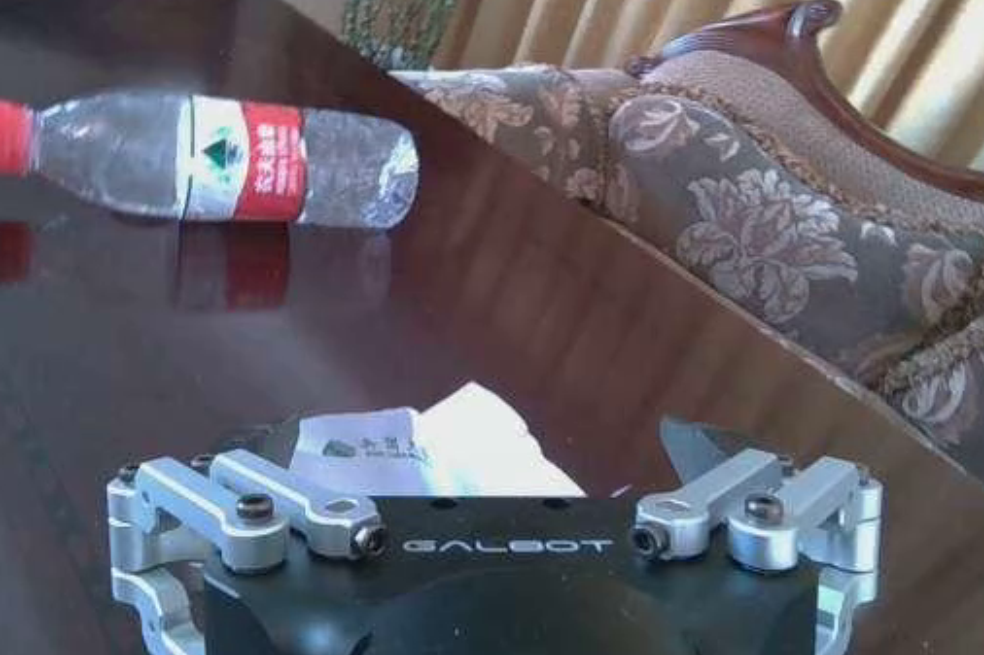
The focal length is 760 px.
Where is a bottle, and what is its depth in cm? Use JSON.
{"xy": [156, 154], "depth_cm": 35.4}
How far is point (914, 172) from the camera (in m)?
1.386
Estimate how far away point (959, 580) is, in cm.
31.8
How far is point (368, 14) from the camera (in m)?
2.141
